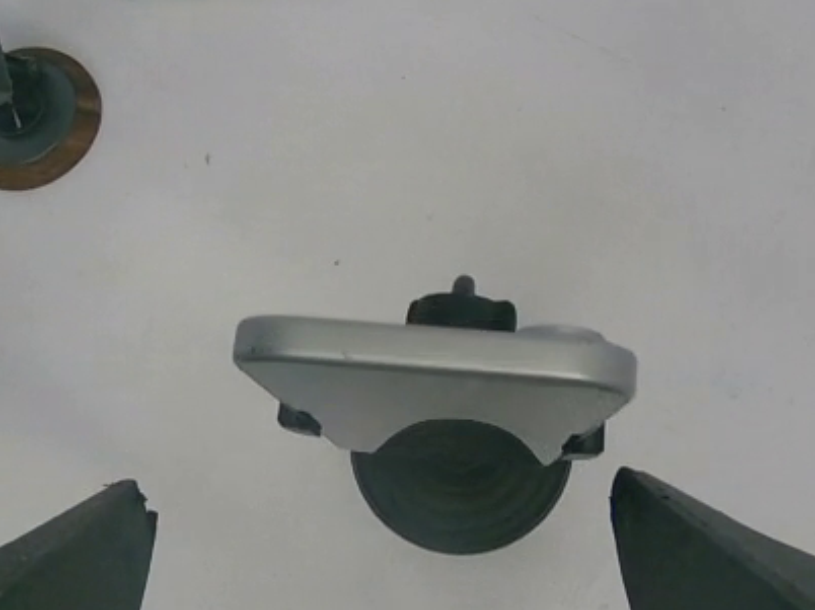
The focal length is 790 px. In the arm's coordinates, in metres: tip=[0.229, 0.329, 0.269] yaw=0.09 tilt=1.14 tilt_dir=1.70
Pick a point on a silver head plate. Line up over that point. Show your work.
Silver head plate: at (434, 371)
Where the gripper would land: (431, 562)
Offset right in the picture ≈ 0.012 m
Offset up in the picture ≈ 0.018 m
Picture right, in the arm's axes = (cos(yaw), sin(yaw)) = (cos(0.09), sin(0.09)) = (0.996, 0.090)
Picture up, in the arm's axes = (-sin(yaw), cos(yaw)) = (-0.090, 0.996)
Move = offset right * picture right + offset up * picture up = 0.012 * (0.996, 0.090) + 0.018 * (-0.090, 0.996) = (0.010, 0.019) m
New position = tip + move = (0.229, 0.329) + (0.010, 0.019) = (0.239, 0.348) m
Distance to move = sqrt(0.010^2 + 0.019^2) = 0.021 m
Already lined up (within 0.02 m)? 0.021 >= 0.02, so no
